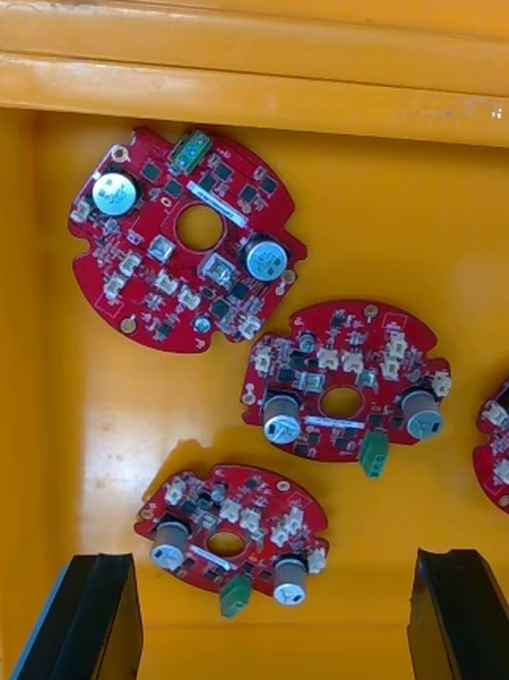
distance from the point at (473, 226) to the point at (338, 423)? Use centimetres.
It comes to 10.8 centimetres.
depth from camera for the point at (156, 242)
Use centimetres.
Approximately 25.1 centimetres.
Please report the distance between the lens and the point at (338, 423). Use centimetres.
Close to 29.1 centimetres.
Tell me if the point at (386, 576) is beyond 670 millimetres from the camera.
No
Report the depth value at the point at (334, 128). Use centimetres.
Its depth is about 18.1 centimetres.
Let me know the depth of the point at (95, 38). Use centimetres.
Around 16.9 centimetres.
